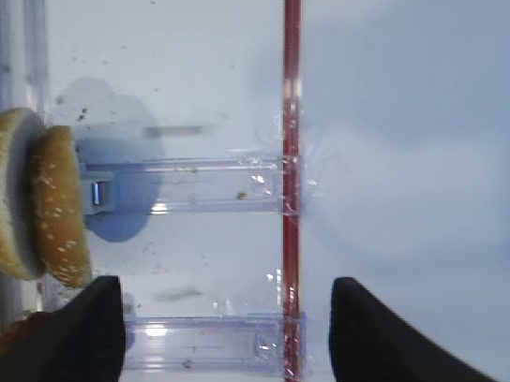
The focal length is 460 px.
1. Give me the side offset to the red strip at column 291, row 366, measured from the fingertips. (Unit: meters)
0.043 meters right
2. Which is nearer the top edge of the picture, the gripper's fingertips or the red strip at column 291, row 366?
the gripper's fingertips
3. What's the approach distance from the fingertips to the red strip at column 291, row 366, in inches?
~5.5 inches
